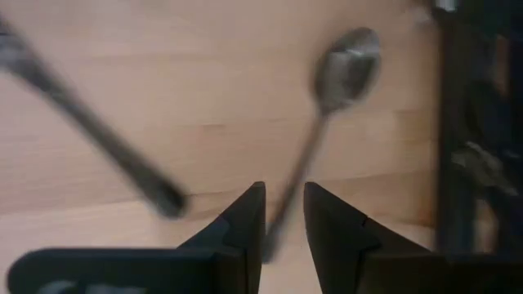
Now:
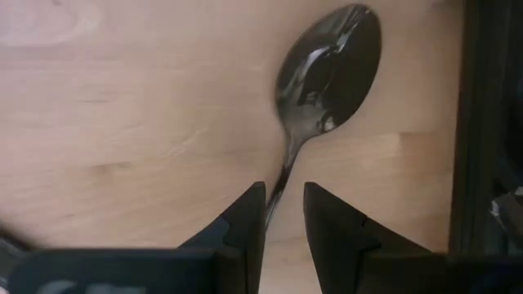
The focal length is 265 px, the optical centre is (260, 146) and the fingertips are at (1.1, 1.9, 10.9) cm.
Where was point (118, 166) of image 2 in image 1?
[216, 126]
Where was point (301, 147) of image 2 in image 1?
[329, 118]
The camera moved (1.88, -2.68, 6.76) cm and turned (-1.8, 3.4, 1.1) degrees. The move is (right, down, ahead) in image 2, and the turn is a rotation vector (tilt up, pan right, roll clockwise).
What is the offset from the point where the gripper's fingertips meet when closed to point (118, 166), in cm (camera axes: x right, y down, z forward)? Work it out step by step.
In image 1: (216, 126)
Lens distortion: small
Without the rotation = (216, 126) rotated by (1.8, -3.4, -1.1) degrees = (199, 118)
Disparity in x = 199 - 118 = 81 px
Pixels from centre = 199 - 260 = -61 px
Depth = (focal length · move right - pixels from centre · move ahead) / disparity = (265 · 1.88 - (-61) · 6.76) / 81 = (498.2 - (-412.36)) / 81 = 910.56 / 81 = 11.2 cm
Right of the camera = (x - centre x) · depth / focal length = (118 - 260) · 11.2 / 265 = -6.0 cm
Down from the camera = (y - centre y) · depth / focal length = (166 - 146) · 11.2 / 265 = 0.8 cm
Offset = (right, down, depth) - fingertips = (-6.0, 0.8, 11.2) - (1.1, 1.9, 10.9) = (-7.1, -1.1, 0.3) cm
Between the fingers? no
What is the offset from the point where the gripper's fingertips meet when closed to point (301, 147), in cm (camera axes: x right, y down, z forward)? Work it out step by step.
In image 1: (329, 118)
Lens distortion: small
Without the rotation = (329, 118) rotated by (1.8, -3.4, -1.1) degrees = (312, 109)
Disparity in y = 109 - 147 = -38 px
Pixels from centre = 109 - 146 = -37 px
Depth = (focal length · move down - pixels from centre · move ahead) / disparity = (265 · (-2.68) - (-37) · 6.76) / (-38) = (-710.2 - (-250.12)) / (-38) = -460.08 / (-38) = 12.1 cm
Right of the camera = (x - centre x) · depth / focal length = (301 - 260) · 12.1 / 265 = 1.9 cm
Down from the camera = (y - centre y) · depth / focal length = (147 - 146) · 12.1 / 265 = 0.0 cm
Offset = (right, down, depth) - fingertips = (1.9, 0.0, 12.1) - (1.1, 1.9, 10.9) = (0.8, -1.9, 1.2) cm
Between the fingers? no
